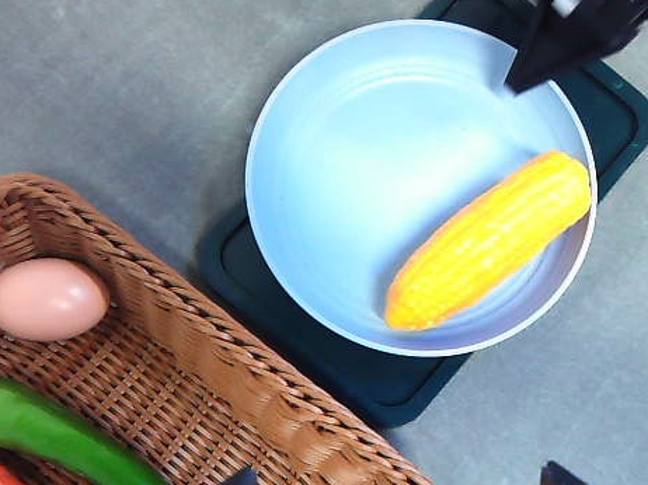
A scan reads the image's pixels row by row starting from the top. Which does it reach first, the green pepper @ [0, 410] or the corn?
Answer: the corn
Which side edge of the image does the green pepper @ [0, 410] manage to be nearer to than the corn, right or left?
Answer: left
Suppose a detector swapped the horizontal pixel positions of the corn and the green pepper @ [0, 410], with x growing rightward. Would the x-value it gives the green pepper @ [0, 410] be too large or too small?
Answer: too large
